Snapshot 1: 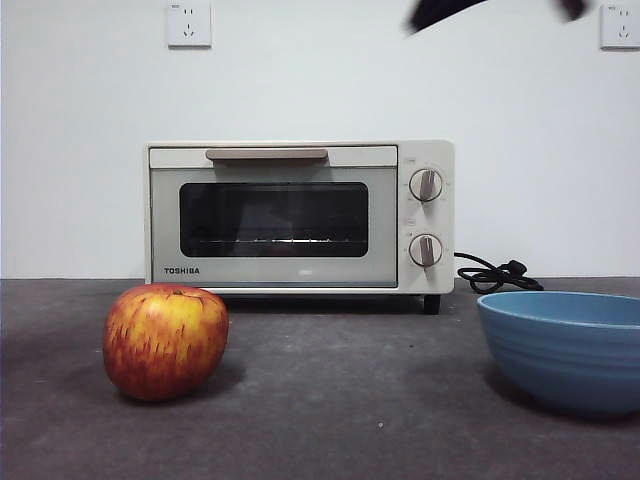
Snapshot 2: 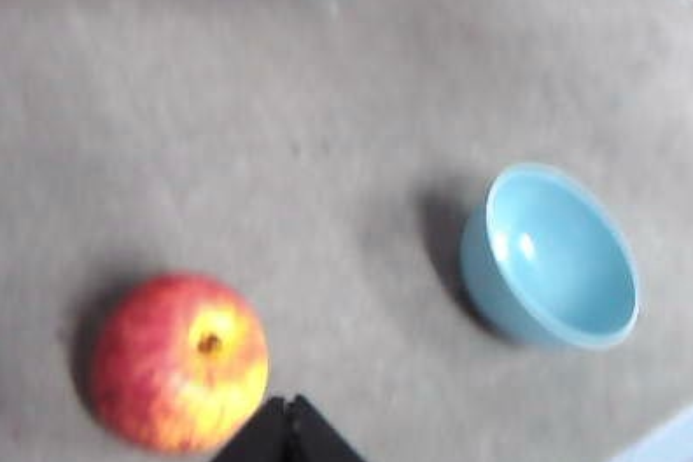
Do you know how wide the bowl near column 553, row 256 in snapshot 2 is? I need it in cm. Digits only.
10.9
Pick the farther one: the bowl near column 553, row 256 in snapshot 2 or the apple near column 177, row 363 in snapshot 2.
bowl
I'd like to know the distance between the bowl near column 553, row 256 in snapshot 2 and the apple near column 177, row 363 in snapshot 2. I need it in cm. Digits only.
29.9
